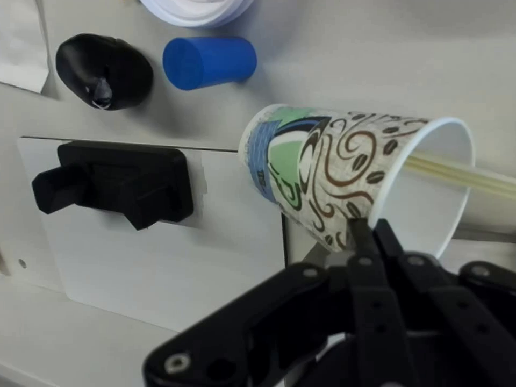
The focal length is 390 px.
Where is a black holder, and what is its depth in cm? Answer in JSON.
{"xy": [121, 188], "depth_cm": 29.4}
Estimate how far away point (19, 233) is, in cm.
47.1
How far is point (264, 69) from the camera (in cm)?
27.4
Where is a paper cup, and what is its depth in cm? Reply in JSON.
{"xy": [324, 156], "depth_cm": 18.1}
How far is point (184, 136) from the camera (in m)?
0.323
